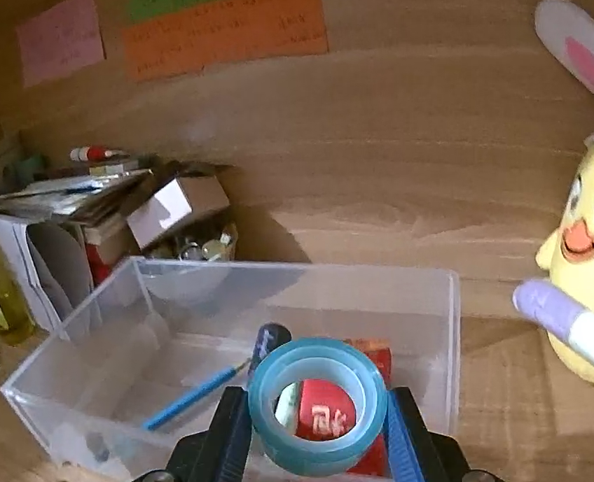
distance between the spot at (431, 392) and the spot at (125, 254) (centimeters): 30.8
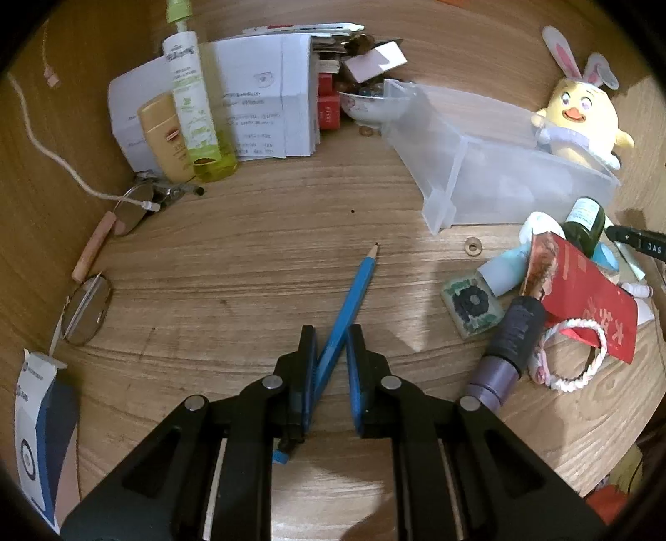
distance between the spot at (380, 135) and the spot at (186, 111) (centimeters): 22.4
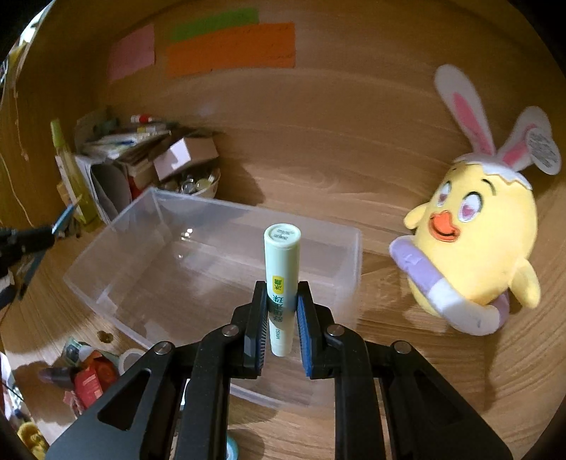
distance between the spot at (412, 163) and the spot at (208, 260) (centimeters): 28.8
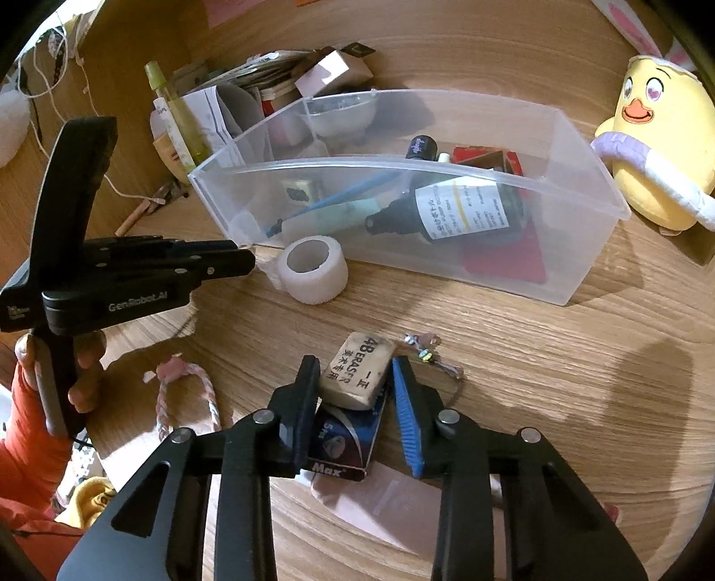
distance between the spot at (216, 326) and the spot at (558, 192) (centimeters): 20.6
